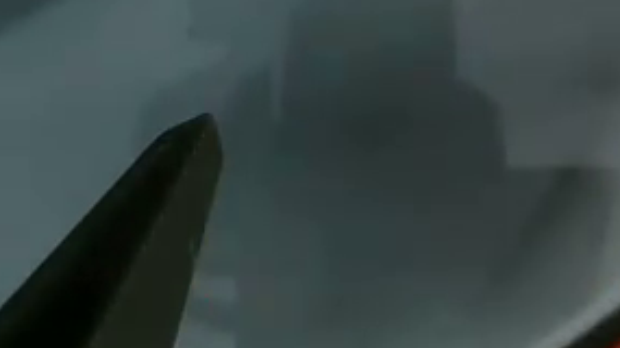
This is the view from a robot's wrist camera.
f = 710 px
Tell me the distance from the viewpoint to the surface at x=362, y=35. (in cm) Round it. 18 centimeters.
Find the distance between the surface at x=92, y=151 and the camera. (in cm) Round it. 19 centimeters.
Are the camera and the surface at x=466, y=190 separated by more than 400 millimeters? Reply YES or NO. NO.
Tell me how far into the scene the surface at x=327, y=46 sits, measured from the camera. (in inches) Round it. 7 inches.
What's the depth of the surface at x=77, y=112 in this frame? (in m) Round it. 0.19 meters.
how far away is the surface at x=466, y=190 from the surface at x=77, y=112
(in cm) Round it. 10 centimeters.
